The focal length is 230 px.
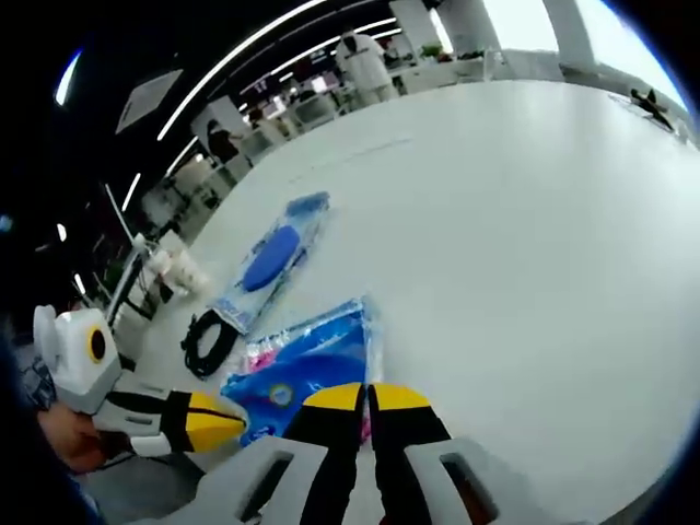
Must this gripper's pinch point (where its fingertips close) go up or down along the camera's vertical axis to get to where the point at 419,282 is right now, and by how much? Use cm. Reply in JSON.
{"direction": "up", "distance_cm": 4.7}

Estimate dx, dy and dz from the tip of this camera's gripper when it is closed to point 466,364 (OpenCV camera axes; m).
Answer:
(0.058, 0.005, 0.005)

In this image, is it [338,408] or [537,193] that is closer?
[338,408]

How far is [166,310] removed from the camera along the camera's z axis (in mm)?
428

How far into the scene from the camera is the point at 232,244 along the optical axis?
0.430 meters

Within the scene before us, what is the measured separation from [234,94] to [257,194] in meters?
4.415

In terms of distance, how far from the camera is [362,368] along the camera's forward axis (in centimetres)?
12.8

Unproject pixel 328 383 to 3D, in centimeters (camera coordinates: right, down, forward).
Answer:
(-2.0, 7.0, 13.4)

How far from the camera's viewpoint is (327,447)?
0.056 m

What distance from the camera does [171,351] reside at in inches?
11.98

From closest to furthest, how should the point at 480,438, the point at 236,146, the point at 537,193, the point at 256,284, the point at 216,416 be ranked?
the point at 480,438 < the point at 216,416 < the point at 537,193 < the point at 256,284 < the point at 236,146

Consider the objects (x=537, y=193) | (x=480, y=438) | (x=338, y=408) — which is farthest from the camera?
(x=537, y=193)

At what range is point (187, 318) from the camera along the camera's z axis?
338 millimetres

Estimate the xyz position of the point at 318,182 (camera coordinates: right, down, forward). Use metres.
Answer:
(-0.081, -0.177, 0.421)

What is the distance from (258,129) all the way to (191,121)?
2.552m

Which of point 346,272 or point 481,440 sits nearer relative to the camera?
point 481,440

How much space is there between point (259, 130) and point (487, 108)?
258.0 centimetres

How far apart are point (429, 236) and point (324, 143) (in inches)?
22.36

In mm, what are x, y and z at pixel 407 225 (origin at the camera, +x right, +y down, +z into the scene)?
(49, -50, 238)

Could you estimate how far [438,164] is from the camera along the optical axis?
0.959 feet

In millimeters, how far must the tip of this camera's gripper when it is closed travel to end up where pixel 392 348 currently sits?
38

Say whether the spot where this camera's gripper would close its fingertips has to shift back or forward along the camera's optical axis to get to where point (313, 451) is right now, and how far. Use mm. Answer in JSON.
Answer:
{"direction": "back", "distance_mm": 75}

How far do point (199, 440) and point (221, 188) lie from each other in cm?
406.5

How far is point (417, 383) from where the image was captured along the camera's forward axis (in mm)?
139

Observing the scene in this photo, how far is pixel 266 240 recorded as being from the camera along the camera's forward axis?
1.114ft

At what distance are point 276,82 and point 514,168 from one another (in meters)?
3.561

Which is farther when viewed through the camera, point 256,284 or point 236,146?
point 236,146
